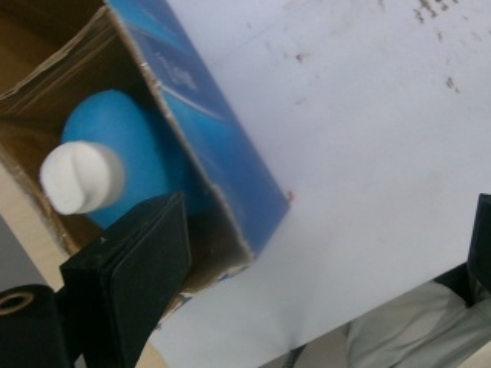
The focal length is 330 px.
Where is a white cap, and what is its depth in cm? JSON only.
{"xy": [83, 178], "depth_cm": 14.2}
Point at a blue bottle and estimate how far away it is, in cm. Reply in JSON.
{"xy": [138, 143], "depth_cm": 17.4}
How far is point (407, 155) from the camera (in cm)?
32.1
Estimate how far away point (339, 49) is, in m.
0.32
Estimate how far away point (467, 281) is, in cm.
53.4
